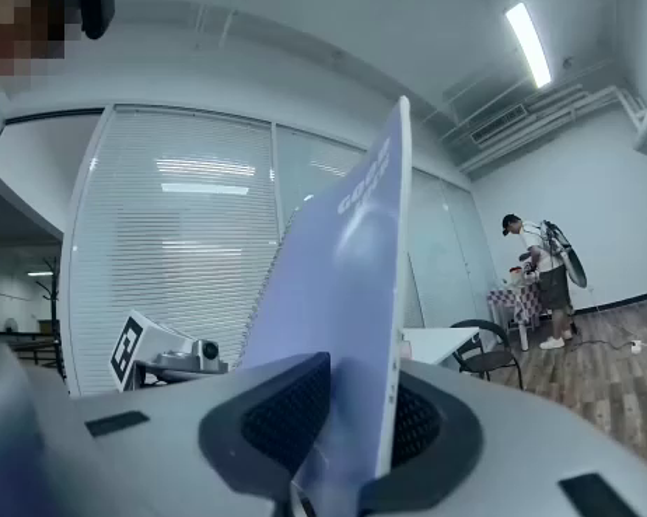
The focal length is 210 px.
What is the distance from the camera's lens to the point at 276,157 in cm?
131.4

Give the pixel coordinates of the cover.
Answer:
[341, 318]

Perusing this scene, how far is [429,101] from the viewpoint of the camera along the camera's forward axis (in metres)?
2.17

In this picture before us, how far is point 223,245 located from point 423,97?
2920 millimetres

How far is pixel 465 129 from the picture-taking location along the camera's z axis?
8.422 ft

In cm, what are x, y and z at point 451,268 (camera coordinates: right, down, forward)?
(136.0, 11.3, 200.9)

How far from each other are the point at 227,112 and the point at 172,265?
1.03 m

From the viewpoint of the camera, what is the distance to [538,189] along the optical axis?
2.10 m

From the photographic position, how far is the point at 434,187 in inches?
89.54

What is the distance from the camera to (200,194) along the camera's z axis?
41.13 inches

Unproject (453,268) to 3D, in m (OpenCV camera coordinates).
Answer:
(1.390, 0.114, 2.025)

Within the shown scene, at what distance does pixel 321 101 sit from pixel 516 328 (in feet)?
12.46

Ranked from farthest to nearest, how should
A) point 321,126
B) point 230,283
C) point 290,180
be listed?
1. point 321,126
2. point 290,180
3. point 230,283

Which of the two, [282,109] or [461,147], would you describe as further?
[461,147]

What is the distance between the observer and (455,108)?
2323mm

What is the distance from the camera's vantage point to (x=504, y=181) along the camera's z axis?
2.55m

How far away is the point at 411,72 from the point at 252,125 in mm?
2067

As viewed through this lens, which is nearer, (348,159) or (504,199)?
(348,159)
